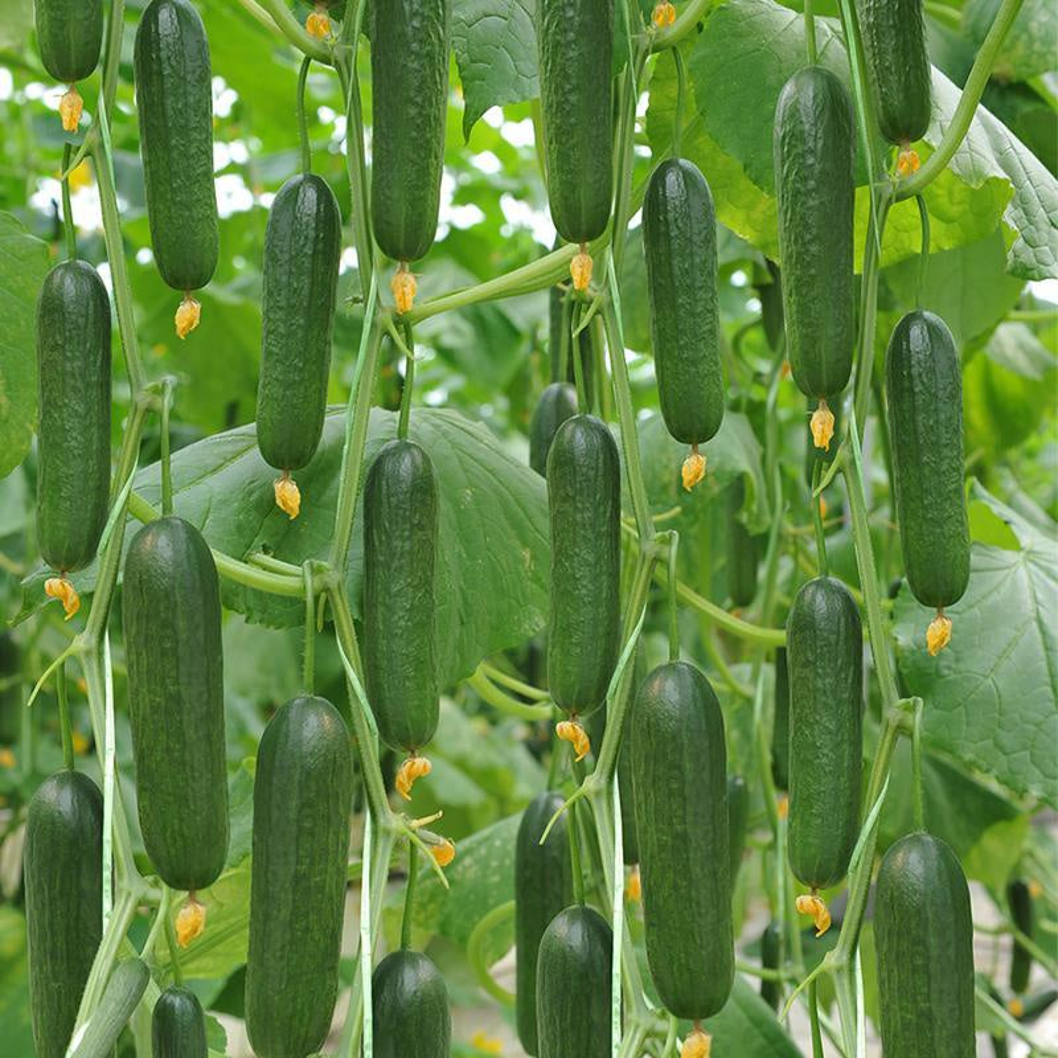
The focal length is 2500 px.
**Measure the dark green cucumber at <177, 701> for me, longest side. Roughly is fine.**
It's about 152 mm long.

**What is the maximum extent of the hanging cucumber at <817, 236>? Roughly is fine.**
163 mm, roughly.

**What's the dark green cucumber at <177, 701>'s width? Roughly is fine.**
My estimate is 38 mm.

